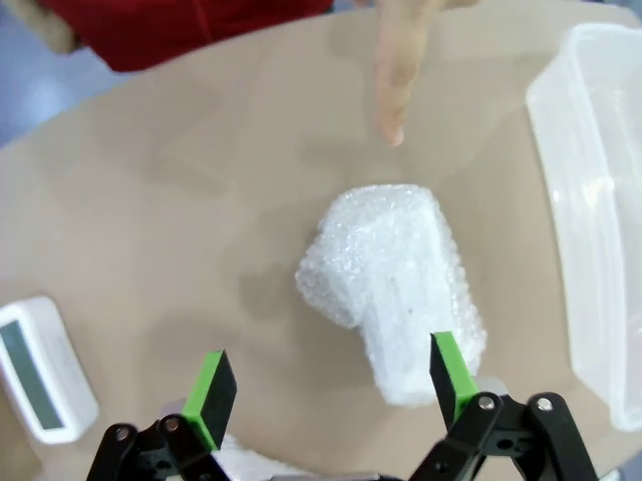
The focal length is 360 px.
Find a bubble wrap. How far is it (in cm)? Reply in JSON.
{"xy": [382, 271], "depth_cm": 20.2}
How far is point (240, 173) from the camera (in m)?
0.28
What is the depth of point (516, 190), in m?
0.29
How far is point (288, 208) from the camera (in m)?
0.28
